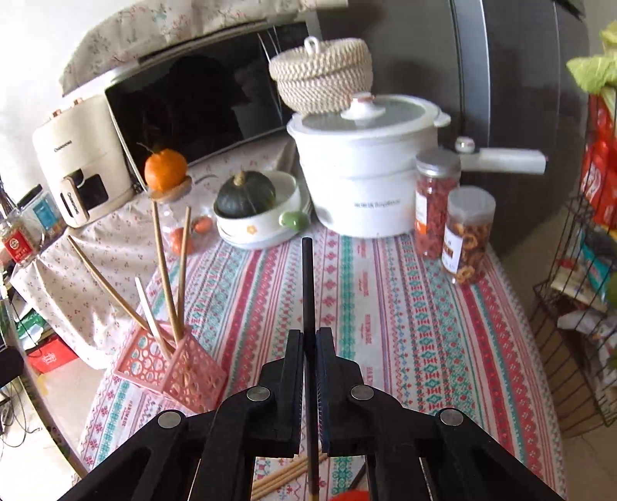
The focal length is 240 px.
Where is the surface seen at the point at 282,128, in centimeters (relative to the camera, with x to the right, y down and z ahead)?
(-6.3, -30.9, 60.9)

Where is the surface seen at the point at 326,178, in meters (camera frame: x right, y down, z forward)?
(0.025, -0.114, 0.383)

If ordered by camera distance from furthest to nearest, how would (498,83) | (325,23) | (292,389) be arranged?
(325,23) → (498,83) → (292,389)

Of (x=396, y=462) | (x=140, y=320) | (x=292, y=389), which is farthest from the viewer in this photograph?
(x=140, y=320)

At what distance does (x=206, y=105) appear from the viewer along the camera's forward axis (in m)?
0.500

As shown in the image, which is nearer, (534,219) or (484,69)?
(484,69)

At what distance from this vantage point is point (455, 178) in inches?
11.64

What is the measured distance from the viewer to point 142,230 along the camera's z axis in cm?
61.3

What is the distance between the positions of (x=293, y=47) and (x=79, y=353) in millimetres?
1070

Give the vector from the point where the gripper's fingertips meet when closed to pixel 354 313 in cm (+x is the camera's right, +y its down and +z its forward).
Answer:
(5.7, 3.3, 22.1)

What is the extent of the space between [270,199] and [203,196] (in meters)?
0.146

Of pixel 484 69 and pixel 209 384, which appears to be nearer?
pixel 209 384

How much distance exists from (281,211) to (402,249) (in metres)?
0.197

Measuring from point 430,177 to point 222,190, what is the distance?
0.336 metres

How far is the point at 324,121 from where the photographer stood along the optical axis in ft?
1.251

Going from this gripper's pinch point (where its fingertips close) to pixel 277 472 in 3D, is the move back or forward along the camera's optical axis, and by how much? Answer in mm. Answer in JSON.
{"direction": "forward", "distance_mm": 82}

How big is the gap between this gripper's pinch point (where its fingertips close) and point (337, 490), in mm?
192

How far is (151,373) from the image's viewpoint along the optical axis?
0.265 meters

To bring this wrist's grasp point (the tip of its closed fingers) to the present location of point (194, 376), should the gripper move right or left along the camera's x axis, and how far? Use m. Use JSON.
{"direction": "left", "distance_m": 0.121}

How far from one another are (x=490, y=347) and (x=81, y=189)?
82.0 centimetres

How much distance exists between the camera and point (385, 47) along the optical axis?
53.3 cm

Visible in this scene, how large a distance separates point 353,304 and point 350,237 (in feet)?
0.441

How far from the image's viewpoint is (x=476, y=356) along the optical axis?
0.859 feet

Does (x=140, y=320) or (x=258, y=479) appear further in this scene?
(x=140, y=320)

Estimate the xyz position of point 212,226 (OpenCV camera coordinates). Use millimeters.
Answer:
(-201, -68, 551)

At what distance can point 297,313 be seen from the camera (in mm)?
367

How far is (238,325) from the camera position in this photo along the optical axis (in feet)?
1.209
